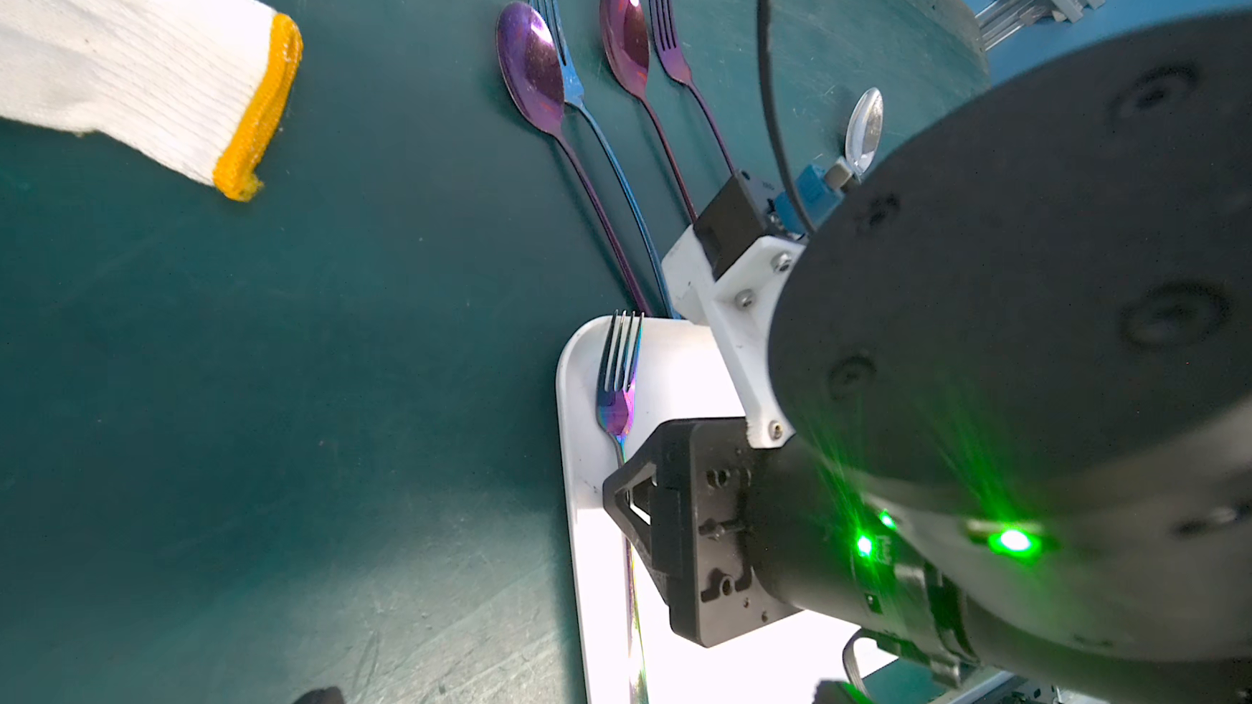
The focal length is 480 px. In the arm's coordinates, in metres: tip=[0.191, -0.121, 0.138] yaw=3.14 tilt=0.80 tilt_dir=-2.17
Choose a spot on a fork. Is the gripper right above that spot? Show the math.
Fork: pixel (555, 26)
Where the gripper would land: (433, 576)
Gap right in the picture ≈ 0.052 m
Gap up in the picture ≈ 0.273 m
Picture right, in the arm's axes = (cos(yaw), sin(yaw)) = (cos(3.14), sin(3.14)) = (-1.000, 0.002)
Picture up, in the arm's axes = (-sin(yaw), cos(yaw)) = (-0.002, -1.000)
Move = gap right · picture right + gap up · picture up = 0.052 · (-1.000, 0.002) + 0.273 · (-0.002, -1.000) = (-0.053, -0.273) m
Target = tip + move = (0.191, -0.121) + (-0.053, -0.273) = (0.138, -0.394) m
Distance to move = √((-0.053)² + (-0.273)²) = 0.278 m
Lined up (within 0.02 m)? 0.278 ≥ 0.02, so no
